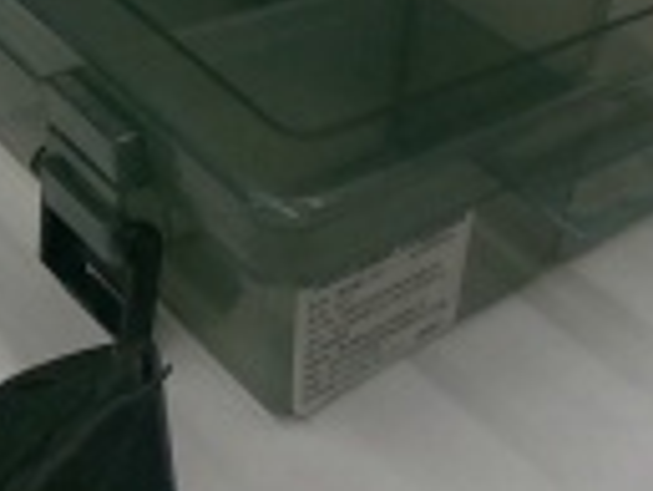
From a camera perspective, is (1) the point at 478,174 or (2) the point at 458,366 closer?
(1) the point at 478,174

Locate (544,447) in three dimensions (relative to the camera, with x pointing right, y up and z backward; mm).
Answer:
(37, -35, -184)

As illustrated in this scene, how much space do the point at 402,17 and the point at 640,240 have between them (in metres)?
0.067

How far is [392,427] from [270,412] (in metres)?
0.020

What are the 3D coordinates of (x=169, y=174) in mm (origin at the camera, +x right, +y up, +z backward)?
(-22, 10, -170)

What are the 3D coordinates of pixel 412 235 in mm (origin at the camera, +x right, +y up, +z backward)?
(13, 2, -169)

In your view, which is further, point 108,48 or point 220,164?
point 108,48

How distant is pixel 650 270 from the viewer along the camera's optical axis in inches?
8.63

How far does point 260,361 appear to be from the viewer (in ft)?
0.591

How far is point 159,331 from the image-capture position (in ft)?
0.652

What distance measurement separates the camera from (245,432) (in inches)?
7.26

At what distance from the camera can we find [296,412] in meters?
0.182

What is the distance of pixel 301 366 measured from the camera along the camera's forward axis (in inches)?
6.86

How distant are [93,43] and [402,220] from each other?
0.056 metres

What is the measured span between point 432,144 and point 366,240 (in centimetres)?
1.7

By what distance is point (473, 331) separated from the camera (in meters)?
0.203

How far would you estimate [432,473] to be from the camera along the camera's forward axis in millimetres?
179

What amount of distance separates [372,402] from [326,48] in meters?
0.066

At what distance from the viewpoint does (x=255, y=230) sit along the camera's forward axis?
156 mm

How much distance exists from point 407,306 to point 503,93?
0.127 ft
